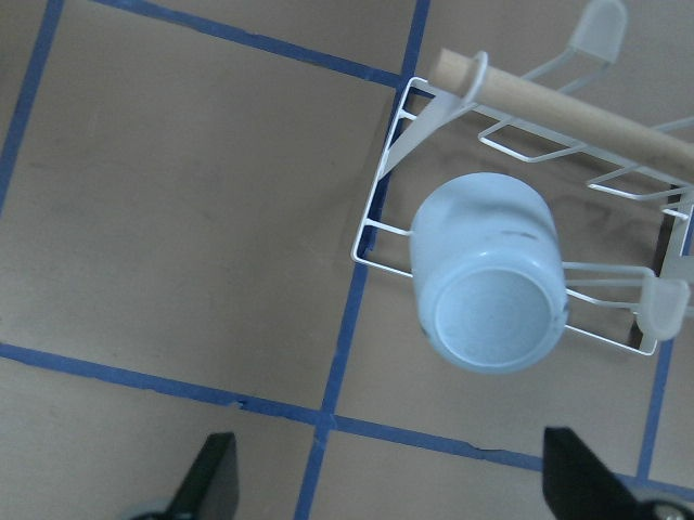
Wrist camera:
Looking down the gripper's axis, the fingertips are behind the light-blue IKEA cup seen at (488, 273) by 3.5 cm.
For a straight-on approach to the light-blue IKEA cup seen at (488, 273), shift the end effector 4.0 cm to the right and 4.9 cm up.
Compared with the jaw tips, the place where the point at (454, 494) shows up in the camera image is lower.
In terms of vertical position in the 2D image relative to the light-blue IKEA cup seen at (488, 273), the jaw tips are further down.
